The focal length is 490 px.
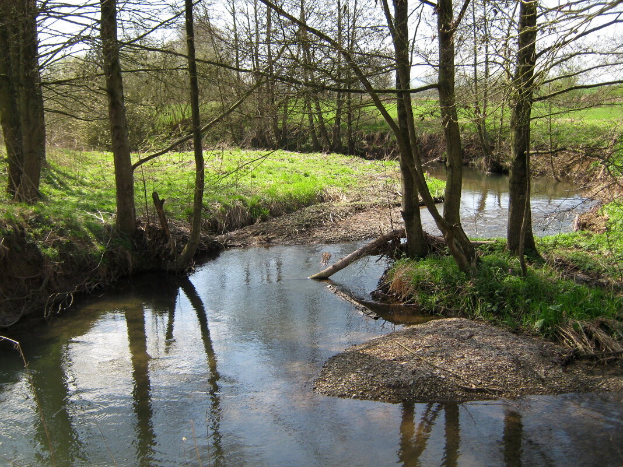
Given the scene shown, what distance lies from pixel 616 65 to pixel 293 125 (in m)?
5.52

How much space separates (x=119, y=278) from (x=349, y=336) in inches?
214

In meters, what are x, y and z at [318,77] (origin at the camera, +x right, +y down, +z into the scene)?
(0.10, -2.33, 7.34)

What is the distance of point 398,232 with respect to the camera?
10.0 m

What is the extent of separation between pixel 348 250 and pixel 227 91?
15.9 ft

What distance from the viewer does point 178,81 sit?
10.1 m

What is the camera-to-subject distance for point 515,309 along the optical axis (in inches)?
292

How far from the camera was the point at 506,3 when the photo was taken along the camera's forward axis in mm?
6871

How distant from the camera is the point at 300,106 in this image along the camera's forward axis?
7992mm

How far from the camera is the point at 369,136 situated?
32.5m

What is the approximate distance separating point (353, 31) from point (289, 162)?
14674mm

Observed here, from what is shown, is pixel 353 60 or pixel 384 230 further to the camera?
pixel 384 230

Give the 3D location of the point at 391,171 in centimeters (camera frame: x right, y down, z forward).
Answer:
(370, -288, 2270)

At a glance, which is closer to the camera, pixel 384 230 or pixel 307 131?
pixel 307 131

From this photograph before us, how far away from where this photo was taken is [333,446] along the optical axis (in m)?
4.87

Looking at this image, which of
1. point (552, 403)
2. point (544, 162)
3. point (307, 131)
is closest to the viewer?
point (552, 403)

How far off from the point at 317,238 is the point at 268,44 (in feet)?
21.9

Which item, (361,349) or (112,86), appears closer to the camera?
(361,349)

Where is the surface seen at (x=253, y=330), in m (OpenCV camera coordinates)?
(-0.93, 1.56, 7.88)

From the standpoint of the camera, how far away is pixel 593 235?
9758 mm

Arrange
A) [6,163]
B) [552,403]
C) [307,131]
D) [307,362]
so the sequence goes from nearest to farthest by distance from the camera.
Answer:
[552,403] < [307,362] < [307,131] < [6,163]

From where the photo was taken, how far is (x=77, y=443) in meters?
5.08

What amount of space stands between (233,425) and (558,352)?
4.21 m
